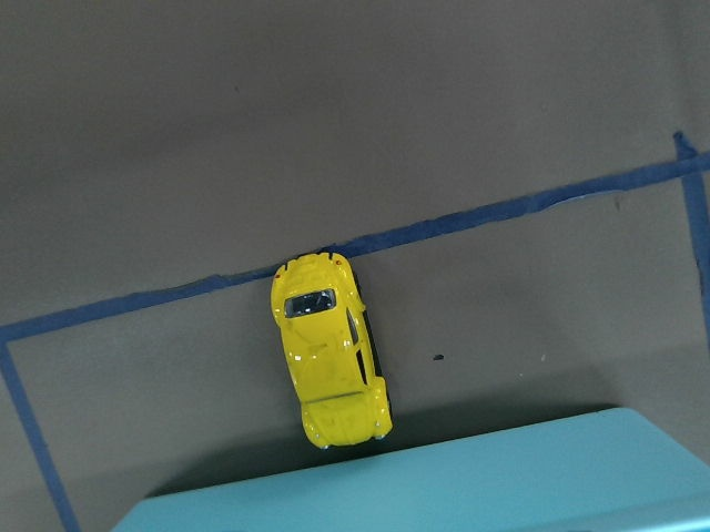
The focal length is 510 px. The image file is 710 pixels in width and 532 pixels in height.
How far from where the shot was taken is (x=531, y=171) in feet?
0.87

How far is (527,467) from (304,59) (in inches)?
9.03

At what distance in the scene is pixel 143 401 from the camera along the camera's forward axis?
304 mm

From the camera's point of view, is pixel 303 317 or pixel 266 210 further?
pixel 266 210

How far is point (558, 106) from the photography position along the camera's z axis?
10.22 inches

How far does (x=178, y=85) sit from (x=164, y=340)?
142 millimetres

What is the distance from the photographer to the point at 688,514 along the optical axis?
0.601 ft

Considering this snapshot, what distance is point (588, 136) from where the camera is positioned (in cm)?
26.1

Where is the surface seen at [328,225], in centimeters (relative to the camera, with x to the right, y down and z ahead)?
(-1.5, -2.1, 27.8)

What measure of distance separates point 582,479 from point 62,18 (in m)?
0.34

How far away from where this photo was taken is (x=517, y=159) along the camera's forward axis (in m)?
0.27

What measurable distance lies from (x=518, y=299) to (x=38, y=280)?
0.895 feet

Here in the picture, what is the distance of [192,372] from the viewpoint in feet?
0.98

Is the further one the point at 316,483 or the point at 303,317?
the point at 316,483

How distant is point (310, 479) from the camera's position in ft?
0.93

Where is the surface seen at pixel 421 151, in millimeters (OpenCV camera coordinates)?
(34, -59, 268)

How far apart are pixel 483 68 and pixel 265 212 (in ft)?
0.44

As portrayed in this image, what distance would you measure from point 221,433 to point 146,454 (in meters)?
0.05

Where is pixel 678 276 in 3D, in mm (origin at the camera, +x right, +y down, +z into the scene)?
(169, 6, 270)

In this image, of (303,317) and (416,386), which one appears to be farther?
(416,386)

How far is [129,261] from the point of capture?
0.29 metres
